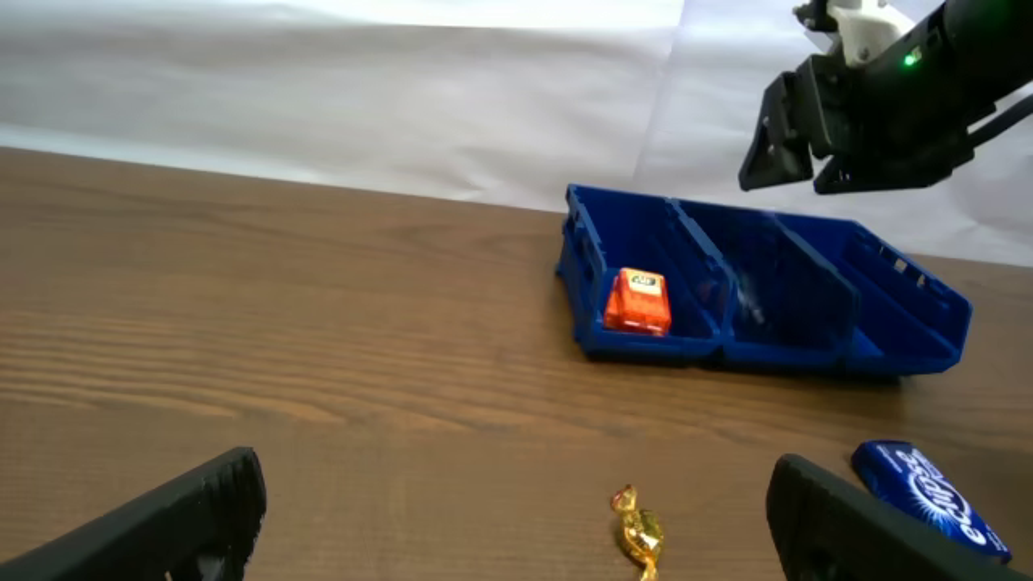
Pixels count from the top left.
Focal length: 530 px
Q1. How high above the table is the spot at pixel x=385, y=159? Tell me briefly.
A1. Its height is 46 millimeters.

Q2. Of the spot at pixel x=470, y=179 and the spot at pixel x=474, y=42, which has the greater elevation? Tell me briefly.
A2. It's the spot at pixel x=474, y=42.

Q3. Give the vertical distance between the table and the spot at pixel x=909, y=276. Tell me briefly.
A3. It's 83 millimeters up.

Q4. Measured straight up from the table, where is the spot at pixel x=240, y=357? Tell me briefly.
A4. Its height is 0 millimeters.

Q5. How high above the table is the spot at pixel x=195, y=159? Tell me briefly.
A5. Its height is 16 millimeters.

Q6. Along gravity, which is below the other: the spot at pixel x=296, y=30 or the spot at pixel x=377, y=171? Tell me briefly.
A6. It's the spot at pixel x=377, y=171.

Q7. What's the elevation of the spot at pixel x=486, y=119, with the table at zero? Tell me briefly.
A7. Its height is 105 millimeters.

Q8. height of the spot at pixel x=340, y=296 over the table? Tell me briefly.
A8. It's 0 millimeters up.

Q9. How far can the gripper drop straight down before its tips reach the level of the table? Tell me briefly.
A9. The tips are 167 millimeters up.

